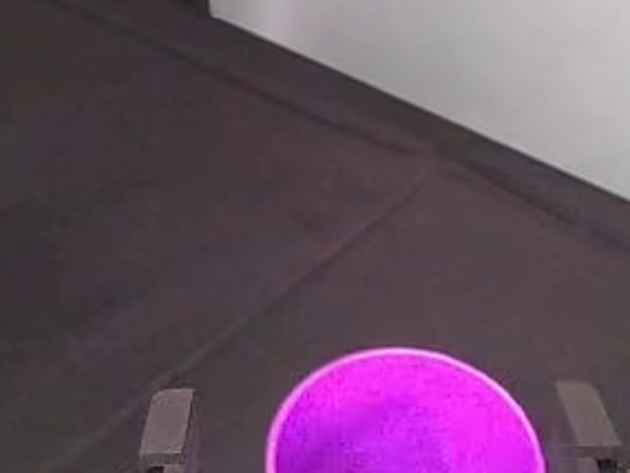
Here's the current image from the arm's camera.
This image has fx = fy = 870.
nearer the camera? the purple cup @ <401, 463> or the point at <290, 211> purple cup @ <401, 463>
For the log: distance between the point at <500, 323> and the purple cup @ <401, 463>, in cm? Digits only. 13.8
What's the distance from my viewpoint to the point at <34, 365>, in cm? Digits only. 36.9
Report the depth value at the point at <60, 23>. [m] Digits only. 0.601
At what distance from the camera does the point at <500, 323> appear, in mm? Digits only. 379
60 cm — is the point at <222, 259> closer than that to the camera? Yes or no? Yes.
